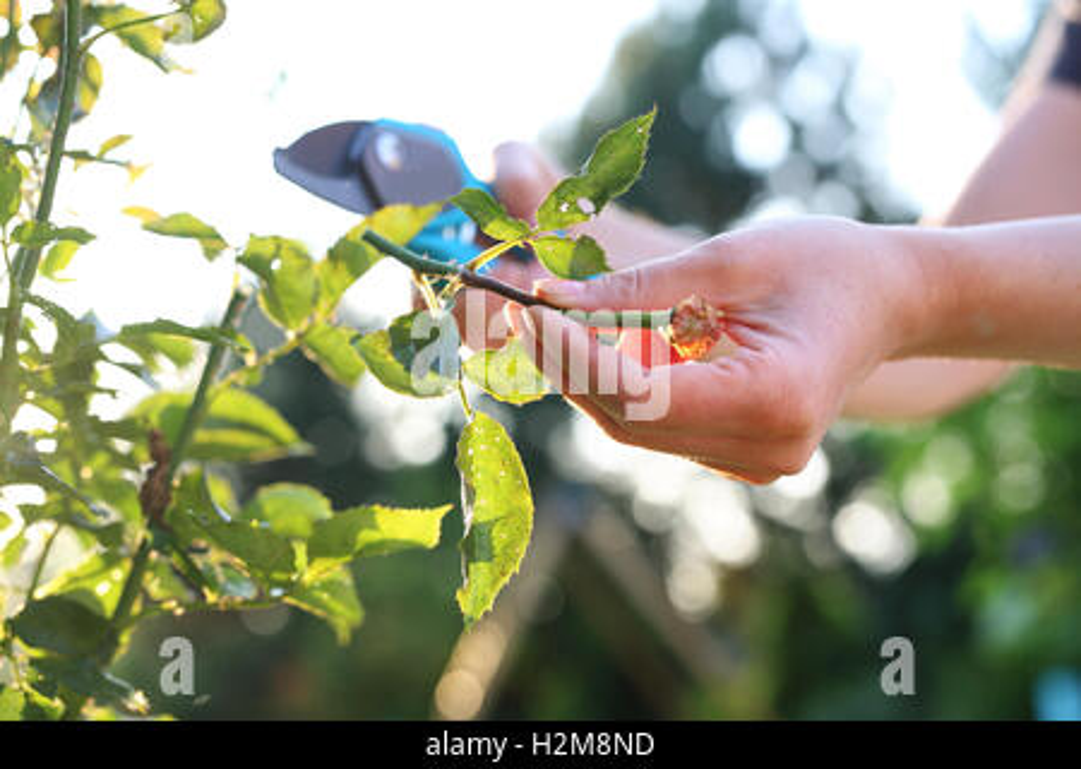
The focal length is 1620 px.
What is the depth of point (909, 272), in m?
0.681
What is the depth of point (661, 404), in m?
0.583
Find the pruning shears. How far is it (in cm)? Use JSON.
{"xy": [387, 176], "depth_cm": 67.6}
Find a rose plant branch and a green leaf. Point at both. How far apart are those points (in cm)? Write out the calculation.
Rose plant branch: pixel (515, 291), depth ≈ 54.5 cm
Green leaf: pixel (491, 513), depth ≈ 53.3 cm
Difference across the image ≈ 7.4 cm
Depth difference = 54.5 - 53.3 = 1.2 cm
Distance = √(difference across the image² + depth difference²) = √(7.4² + 1.2²) = 7.5 cm
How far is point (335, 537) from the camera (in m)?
0.587
